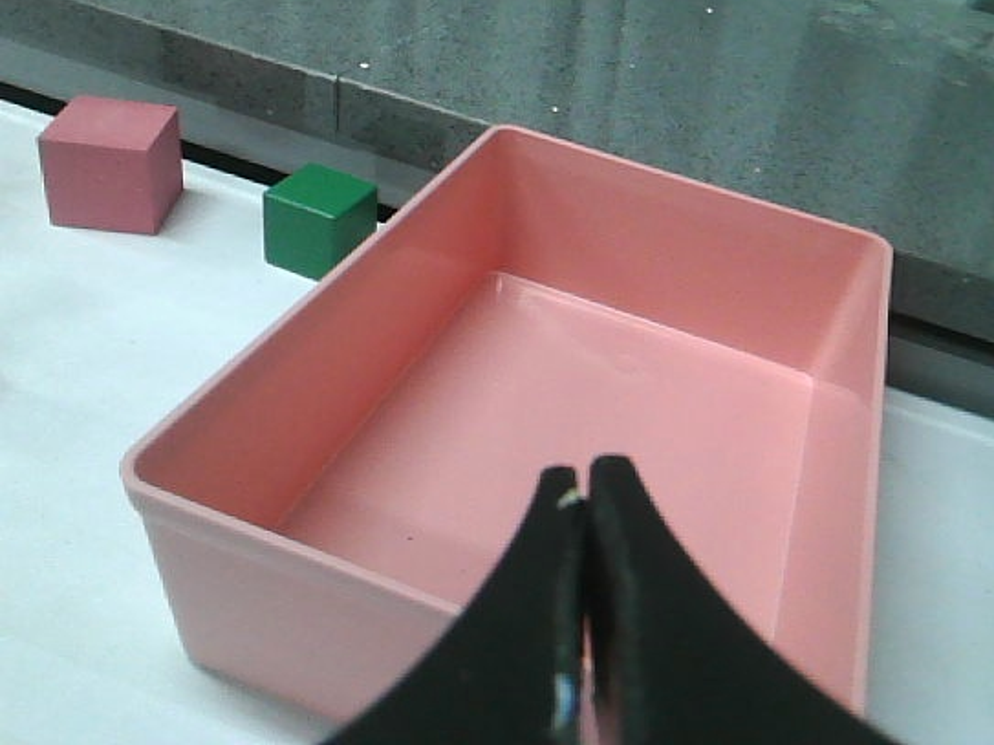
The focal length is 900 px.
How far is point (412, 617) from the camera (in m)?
0.27
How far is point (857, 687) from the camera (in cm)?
27.1
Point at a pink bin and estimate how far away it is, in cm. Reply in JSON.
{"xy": [551, 381], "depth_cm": 50.0}
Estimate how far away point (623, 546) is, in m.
0.09
